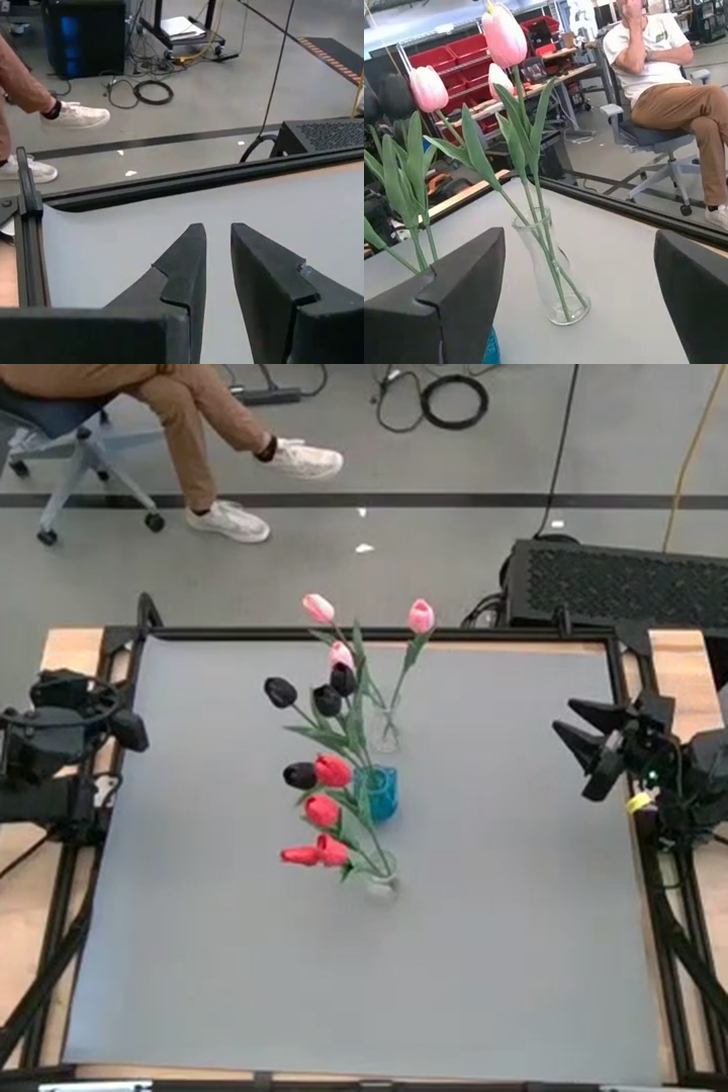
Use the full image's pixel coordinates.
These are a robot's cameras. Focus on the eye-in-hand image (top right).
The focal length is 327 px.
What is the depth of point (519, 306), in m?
0.45
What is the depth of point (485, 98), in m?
4.34
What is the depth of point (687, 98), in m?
1.57
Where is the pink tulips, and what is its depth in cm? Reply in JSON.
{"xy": [504, 37], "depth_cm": 26.1}
